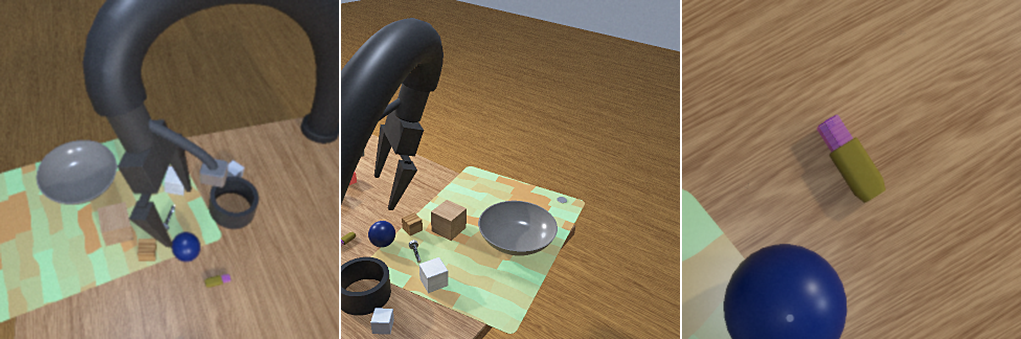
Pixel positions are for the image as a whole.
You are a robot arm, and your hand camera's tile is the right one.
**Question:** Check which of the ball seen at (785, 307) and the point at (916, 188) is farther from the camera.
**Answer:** The point at (916, 188) is the more distant one.

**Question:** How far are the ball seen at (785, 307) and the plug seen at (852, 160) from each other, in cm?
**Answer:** I'd say 8.5 centimeters.

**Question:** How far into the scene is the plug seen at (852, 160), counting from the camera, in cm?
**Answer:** It's roughly 22.7 centimeters from the lens.

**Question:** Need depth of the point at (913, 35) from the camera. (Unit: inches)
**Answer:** Roughly 10.0 inches from the viewpoint.

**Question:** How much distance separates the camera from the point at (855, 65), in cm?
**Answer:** About 24.6 centimeters.

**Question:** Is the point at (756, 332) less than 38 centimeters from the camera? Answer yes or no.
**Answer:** yes

